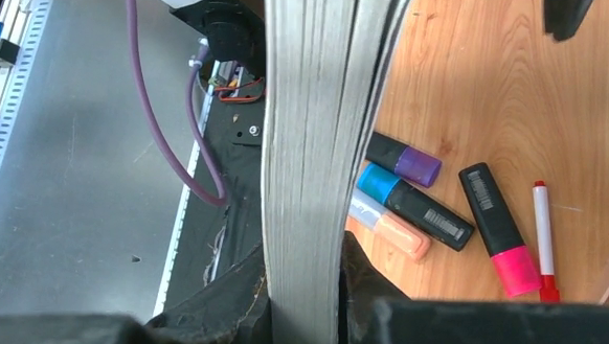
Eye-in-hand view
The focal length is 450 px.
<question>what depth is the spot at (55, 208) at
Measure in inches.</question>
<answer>22.8 in</answer>
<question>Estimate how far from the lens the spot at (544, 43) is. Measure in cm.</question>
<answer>36.5 cm</answer>
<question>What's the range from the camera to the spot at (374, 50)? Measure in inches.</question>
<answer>2.5 in</answer>
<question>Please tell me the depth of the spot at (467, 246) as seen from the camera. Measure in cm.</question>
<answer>35.2 cm</answer>
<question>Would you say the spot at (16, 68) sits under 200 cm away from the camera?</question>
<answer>yes</answer>
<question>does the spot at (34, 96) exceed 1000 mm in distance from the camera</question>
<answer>no</answer>
